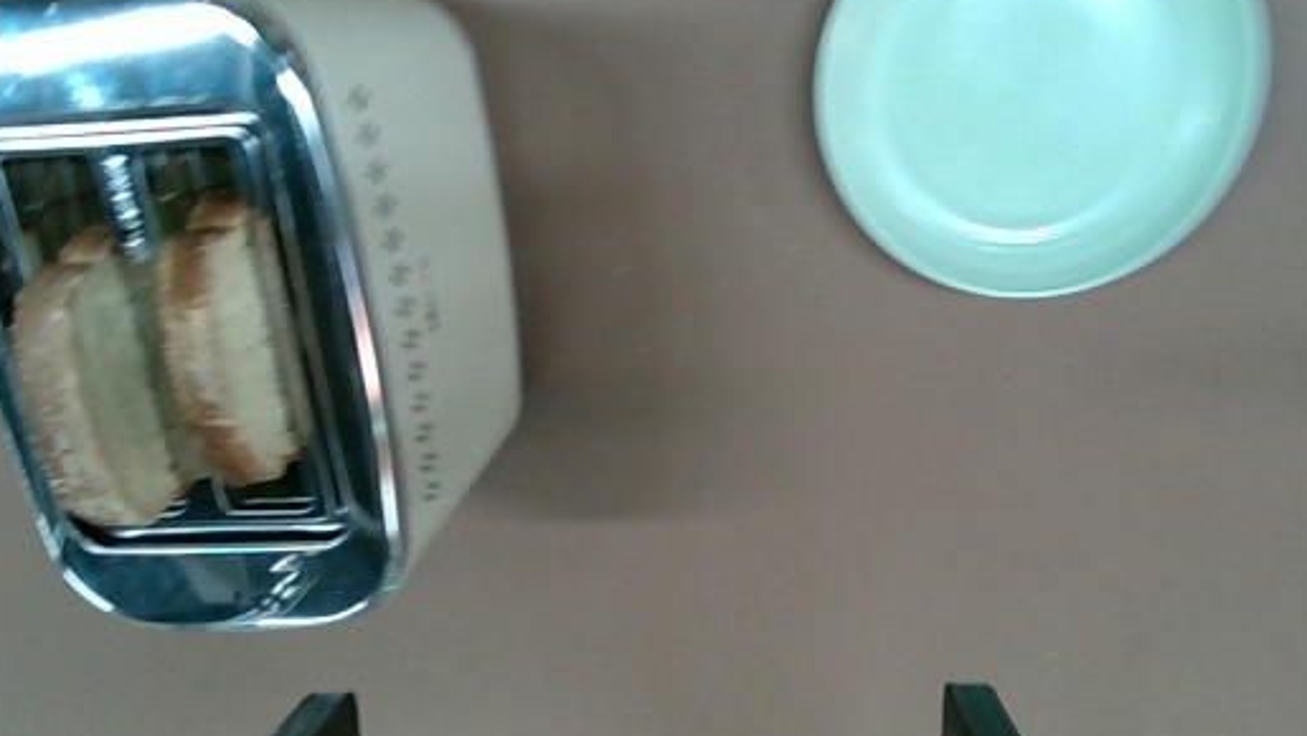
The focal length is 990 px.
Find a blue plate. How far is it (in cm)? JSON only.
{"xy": [1044, 72], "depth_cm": 46.8}
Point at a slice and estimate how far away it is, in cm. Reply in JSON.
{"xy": [219, 288], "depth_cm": 31.9}
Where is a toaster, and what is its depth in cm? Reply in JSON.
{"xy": [118, 92], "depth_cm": 32.5}
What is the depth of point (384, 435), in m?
0.37
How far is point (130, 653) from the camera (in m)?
0.63
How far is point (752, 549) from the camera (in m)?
0.57
